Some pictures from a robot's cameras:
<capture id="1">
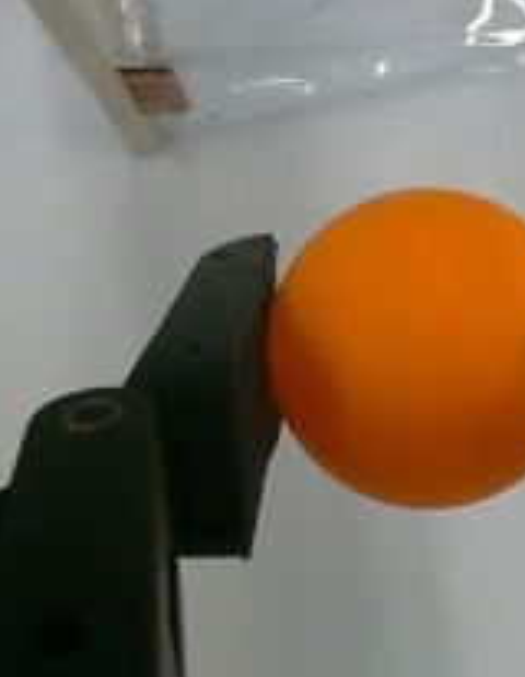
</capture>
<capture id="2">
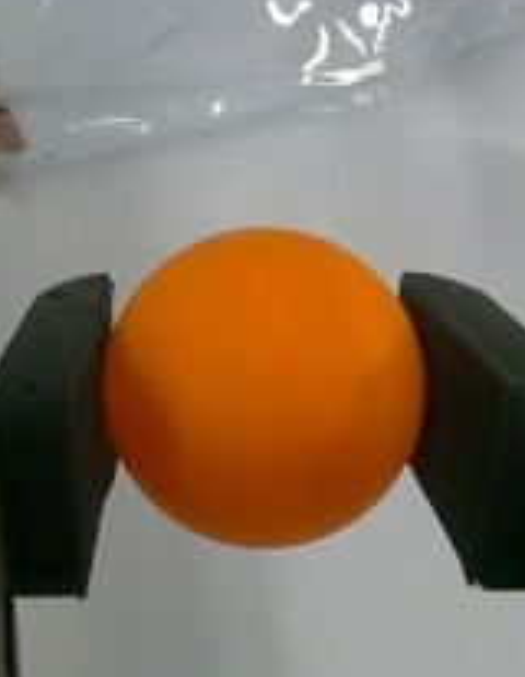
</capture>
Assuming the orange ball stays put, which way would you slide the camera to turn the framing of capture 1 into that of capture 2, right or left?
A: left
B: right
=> B
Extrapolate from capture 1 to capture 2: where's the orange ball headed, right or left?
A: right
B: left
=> B
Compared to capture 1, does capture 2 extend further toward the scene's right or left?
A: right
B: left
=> A
